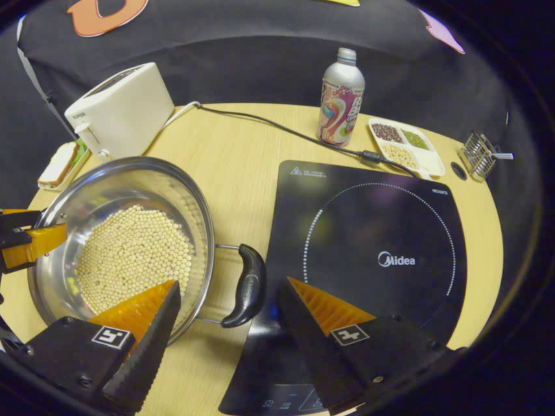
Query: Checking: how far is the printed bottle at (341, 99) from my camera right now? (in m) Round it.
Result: 0.28
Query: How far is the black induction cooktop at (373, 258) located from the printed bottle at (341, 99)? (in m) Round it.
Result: 0.26
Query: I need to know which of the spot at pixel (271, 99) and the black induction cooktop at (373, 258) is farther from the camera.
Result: spot at pixel (271, 99)
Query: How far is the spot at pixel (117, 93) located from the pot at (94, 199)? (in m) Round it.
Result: 0.20
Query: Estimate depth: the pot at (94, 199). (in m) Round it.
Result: 0.20
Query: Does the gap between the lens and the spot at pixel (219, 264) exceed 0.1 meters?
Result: Yes.
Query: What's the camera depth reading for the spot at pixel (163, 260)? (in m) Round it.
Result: 0.21
